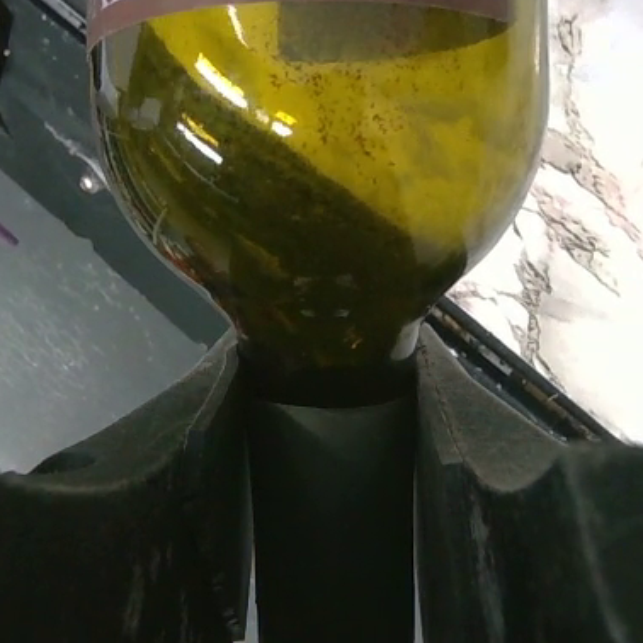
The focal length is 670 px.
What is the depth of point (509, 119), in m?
0.10
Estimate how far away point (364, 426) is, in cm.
11.2
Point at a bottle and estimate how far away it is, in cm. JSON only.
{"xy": [317, 5], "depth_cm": 8.8}
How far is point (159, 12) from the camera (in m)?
0.09
